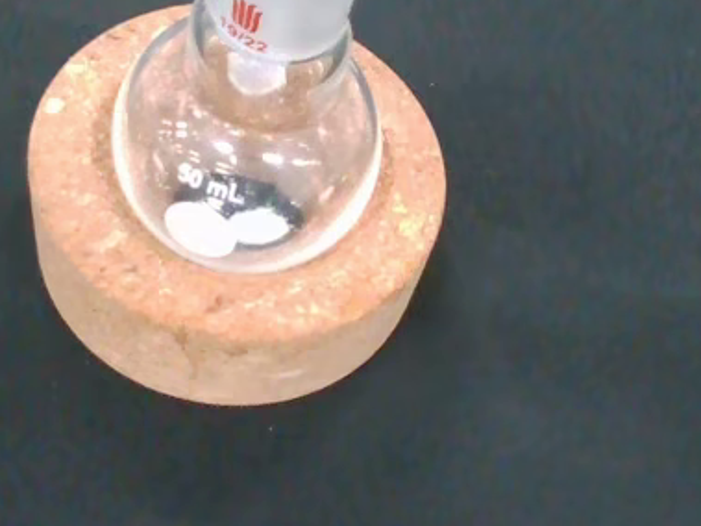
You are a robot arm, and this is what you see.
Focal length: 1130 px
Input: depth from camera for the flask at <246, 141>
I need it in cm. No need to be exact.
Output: 19cm
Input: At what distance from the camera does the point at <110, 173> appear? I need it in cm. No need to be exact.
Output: 20cm
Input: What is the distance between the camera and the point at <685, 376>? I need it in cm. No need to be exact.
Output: 24cm
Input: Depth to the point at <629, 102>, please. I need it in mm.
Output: 281mm
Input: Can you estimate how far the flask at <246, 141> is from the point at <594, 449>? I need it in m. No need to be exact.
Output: 0.10m
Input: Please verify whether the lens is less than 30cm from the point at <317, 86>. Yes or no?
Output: Yes
